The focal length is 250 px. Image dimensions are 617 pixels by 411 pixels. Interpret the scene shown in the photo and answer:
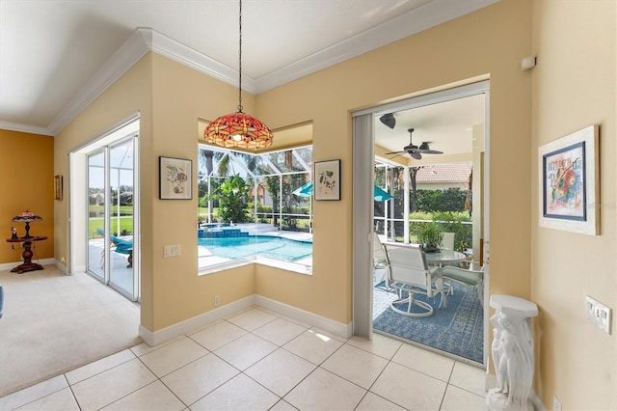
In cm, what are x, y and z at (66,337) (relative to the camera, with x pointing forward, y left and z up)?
(270, 258, -140)

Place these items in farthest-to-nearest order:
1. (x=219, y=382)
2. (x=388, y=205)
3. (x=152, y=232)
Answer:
(x=388, y=205) > (x=152, y=232) > (x=219, y=382)

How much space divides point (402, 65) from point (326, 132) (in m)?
0.97

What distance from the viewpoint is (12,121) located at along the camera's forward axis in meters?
5.19

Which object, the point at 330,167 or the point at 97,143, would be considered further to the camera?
the point at 97,143

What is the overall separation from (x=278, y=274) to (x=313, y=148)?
1.69m

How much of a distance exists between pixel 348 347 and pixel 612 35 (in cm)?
276

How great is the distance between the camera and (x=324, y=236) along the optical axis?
114 inches

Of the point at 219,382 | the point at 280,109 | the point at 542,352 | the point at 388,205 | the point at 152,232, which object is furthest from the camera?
the point at 388,205

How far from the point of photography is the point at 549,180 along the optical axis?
1.58m

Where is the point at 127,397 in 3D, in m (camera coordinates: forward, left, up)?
(1.87, 1.33, -1.41)

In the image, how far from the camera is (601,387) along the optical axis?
1.15 m

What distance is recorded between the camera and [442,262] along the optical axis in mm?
3250

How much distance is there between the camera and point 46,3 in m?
2.09

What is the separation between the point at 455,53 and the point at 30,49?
168 inches

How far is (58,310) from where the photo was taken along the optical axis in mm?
3381

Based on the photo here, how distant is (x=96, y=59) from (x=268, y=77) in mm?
1958

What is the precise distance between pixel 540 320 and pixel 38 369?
3.94 metres

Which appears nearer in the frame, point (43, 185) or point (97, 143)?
point (97, 143)

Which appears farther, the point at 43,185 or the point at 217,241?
the point at 43,185

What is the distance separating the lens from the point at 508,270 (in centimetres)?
188

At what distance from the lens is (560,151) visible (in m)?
1.47

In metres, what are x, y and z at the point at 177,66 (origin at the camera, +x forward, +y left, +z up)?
(2.73, 1.41, 1.50)
